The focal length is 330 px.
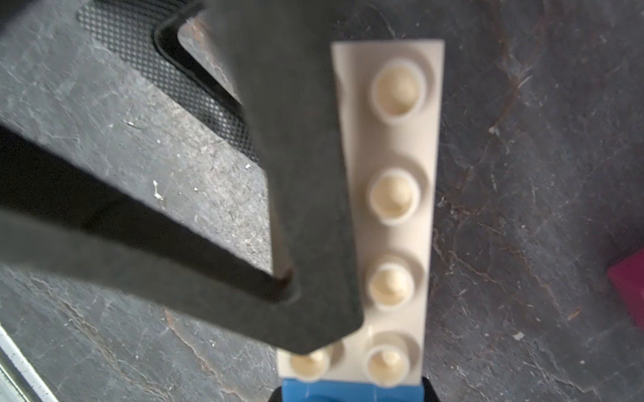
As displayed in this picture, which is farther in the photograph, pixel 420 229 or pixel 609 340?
pixel 609 340

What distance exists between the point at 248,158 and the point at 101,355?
0.417ft

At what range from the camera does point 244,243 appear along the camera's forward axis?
0.150 metres

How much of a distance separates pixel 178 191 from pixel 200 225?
17 mm

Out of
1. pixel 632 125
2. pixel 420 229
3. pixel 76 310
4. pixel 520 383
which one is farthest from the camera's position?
pixel 76 310

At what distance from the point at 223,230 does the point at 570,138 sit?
0.148 metres

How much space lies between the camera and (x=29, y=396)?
186 millimetres

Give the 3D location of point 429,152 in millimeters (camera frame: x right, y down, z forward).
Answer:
(21, -9, 63)

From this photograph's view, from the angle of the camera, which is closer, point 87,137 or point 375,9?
point 375,9

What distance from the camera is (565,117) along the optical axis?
12.2 cm

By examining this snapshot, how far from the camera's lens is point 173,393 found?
0.171 meters

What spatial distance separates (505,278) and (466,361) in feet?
0.138

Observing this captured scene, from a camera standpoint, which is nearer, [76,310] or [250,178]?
[250,178]

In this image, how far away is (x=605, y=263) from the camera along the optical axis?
12.9 centimetres

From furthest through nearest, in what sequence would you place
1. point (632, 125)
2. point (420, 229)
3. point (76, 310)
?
point (76, 310) → point (632, 125) → point (420, 229)

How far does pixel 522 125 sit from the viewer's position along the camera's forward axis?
12.5 cm

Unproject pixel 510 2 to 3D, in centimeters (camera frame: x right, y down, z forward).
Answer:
(6.9, -6.7, 11.9)

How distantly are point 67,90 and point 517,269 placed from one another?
205mm

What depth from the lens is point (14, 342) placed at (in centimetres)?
17.9

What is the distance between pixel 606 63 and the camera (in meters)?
0.118

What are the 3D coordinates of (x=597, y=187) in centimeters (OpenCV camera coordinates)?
(11.1, -0.5, 12.5)

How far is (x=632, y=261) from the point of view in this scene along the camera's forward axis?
124 millimetres

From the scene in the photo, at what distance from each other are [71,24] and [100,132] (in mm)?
39
